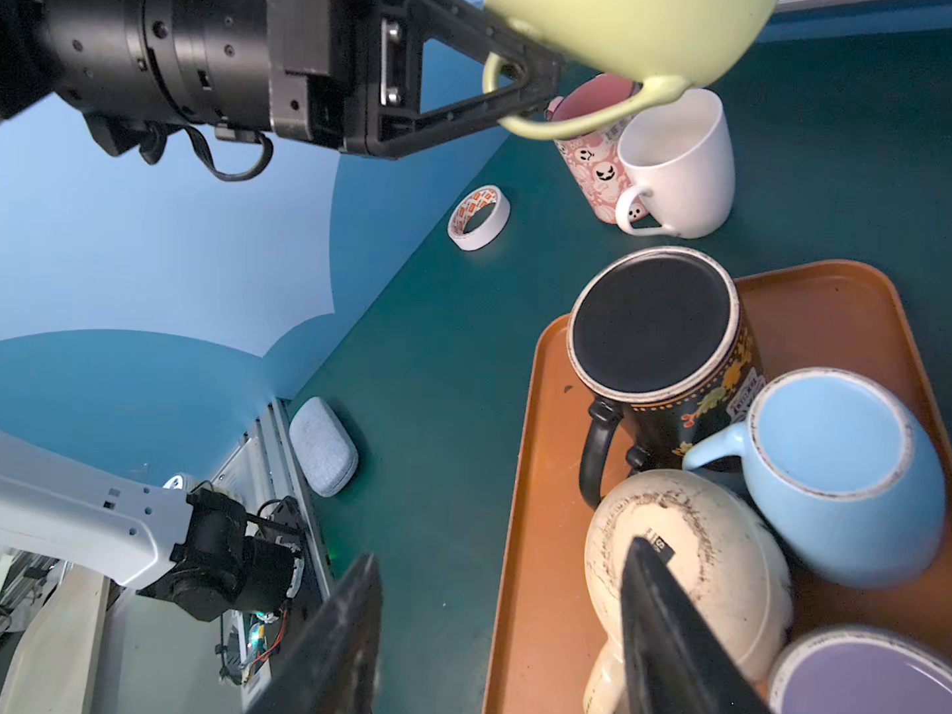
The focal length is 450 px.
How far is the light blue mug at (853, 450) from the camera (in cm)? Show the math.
Actual span: about 7.9 cm
Opposite edges: (784, 538), (896, 397)
Apparent span = sqrt((896 - 784)^2 + (538 - 397)^2) = 180 px
Distance from the camera = focal length * actual span / apparent span = 450 * 7.9 / 180 = 19.8 cm
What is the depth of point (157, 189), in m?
0.57
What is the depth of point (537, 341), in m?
0.45
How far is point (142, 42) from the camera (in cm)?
18.0
